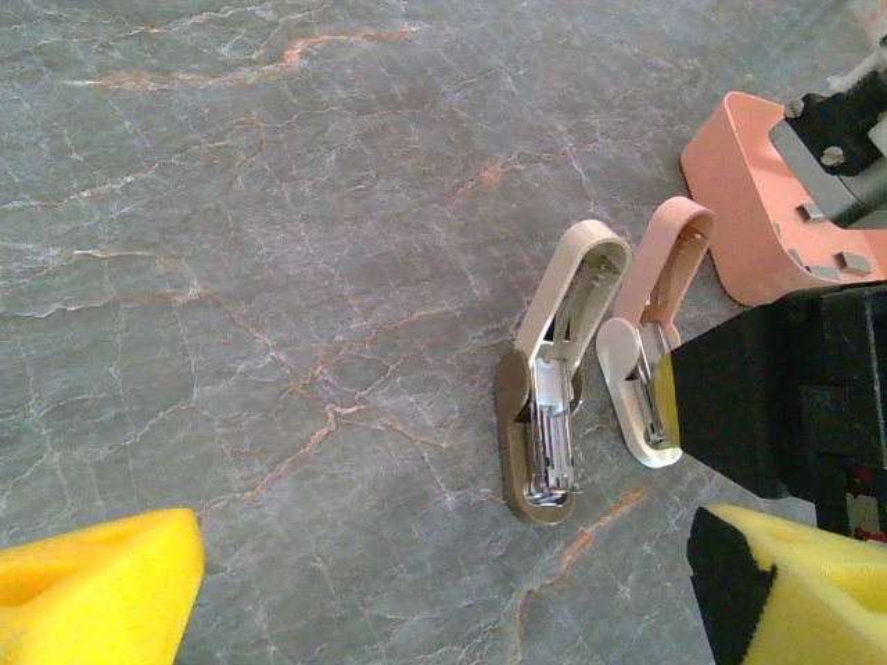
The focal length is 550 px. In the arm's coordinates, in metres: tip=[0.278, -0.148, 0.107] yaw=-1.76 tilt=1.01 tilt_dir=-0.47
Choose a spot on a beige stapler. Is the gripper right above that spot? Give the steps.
Beige stapler: at (555, 388)
Going straight down, the gripper lands at: (324, 577)
Offset right in the image ~ 0.079 m
Offset up in the image ~ 0.068 m
Image right, in the arm's axes = (cos(yaw), sin(yaw)) = (cos(-1.76), sin(-1.76)) = (-0.188, -0.982)
Image up, in the arm's axes = (-sin(yaw), cos(yaw)) = (0.982, -0.188)
Move = offset right * image right + offset up * image up = 0.079 * (-0.188, -0.982) + 0.068 * (0.982, -0.188) = (0.052, -0.090) m
New position = tip + move = (0.278, -0.148) + (0.052, -0.090) = (0.330, -0.238) m
Distance to move = sqrt(0.052**2 + (-0.090)**2) = 0.104 m
Lined up (within 0.02 m)? 0.104 >= 0.02, so no
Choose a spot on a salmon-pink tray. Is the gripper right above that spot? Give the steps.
Salmon-pink tray: at (742, 208)
Going straight down, the gripper lands at: (324, 577)
Offset right in the image ~ 0.202 m
Offset up in the image ~ 0.186 m
Image right, in the arm's axes = (cos(yaw), sin(yaw)) = (cos(-1.76), sin(-1.76)) = (-0.188, -0.982)
Image up, in the arm's axes = (-sin(yaw), cos(yaw)) = (0.982, -0.188)
Move = offset right * image right + offset up * image up = 0.202 * (-0.188, -0.982) + 0.186 * (0.982, -0.188) = (0.145, -0.233) m
New position = tip + move = (0.278, -0.148) + (0.145, -0.233) = (0.423, -0.381) m
Distance to move = sqrt(0.145**2 + (-0.233)**2) = 0.274 m
Lined up (within 0.02 m)? 0.274 >= 0.02, so no
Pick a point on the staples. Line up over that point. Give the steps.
Staples: at (854, 259)
Going straight down, the gripper lands at: (324, 577)
Offset right in the image ~ 0.336 m
Offset up in the image ~ 0.205 m
Image right, in the arm's axes = (cos(yaw), sin(yaw)) = (cos(-1.76), sin(-1.76)) = (-0.188, -0.982)
Image up, in the arm's axes = (-sin(yaw), cos(yaw)) = (0.982, -0.188)
Move = offset right * image right + offset up * image up = 0.336 * (-0.188, -0.982) + 0.205 * (0.982, -0.188) = (0.138, -0.368) m
New position = tip + move = (0.278, -0.148) + (0.138, -0.368) = (0.416, -0.516) m
Distance to move = sqrt(0.138**2 + (-0.368)**2) = 0.393 m
Lined up before moving (within 0.02 m)? 0.393 >= 0.02, so no
